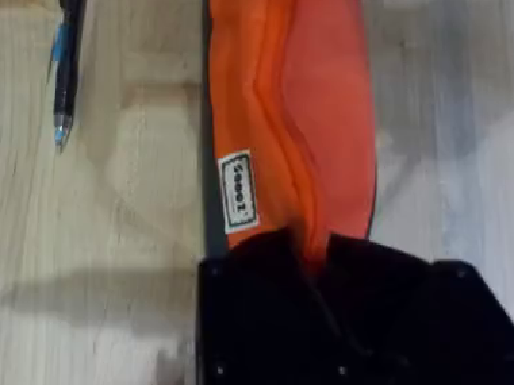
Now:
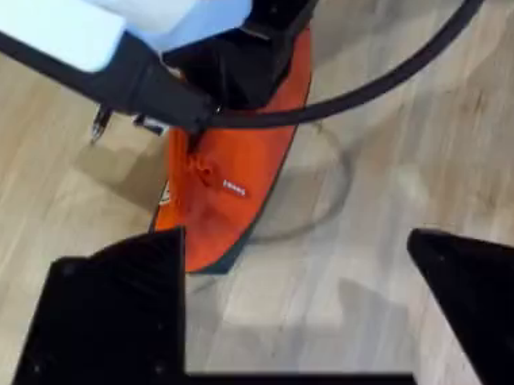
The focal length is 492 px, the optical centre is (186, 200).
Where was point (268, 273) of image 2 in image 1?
hidden
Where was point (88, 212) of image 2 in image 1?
[90, 263]
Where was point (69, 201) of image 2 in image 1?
[51, 254]
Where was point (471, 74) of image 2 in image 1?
out of view
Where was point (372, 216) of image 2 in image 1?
out of view
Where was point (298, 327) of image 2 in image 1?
hidden
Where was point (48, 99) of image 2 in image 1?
out of view
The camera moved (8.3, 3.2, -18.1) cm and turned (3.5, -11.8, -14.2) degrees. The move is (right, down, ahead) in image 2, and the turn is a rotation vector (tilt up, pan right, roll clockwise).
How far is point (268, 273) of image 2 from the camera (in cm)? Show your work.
Match in image 1: hidden, so can't triangulate
Depth by eye ≈ 41.2 cm
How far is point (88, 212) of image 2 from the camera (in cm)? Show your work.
Match in image 1: (90, 263)
Lens distortion: small
Without the rotation = (90, 263) rotated by (-3.5, 11.8, 14.2) degrees = (175, 279)
Disparity in x = 175 - 88 = 87 px
Pixels from centre = 175 - 186 = -11 px
Depth = (focal length · move right - pixels from centre · move ahead) / disparity = (492 · 8.3 - (-11) · (-18.1)) / 87 = (4083.6 - 199.1) / 87 = 3884.5 / 87 = 44.6 cm
